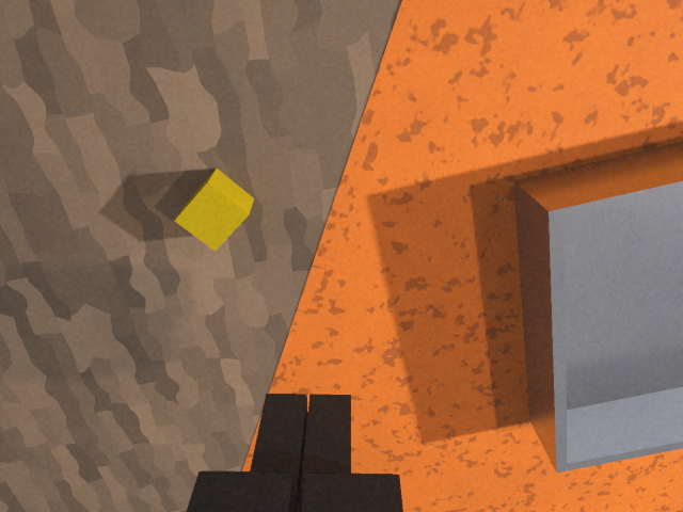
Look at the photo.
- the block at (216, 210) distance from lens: 0.189 m
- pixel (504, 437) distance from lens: 0.282 m
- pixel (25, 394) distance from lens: 0.251 m
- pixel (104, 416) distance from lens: 0.260 m
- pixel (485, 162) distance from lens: 0.204 m
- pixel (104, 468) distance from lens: 0.279 m
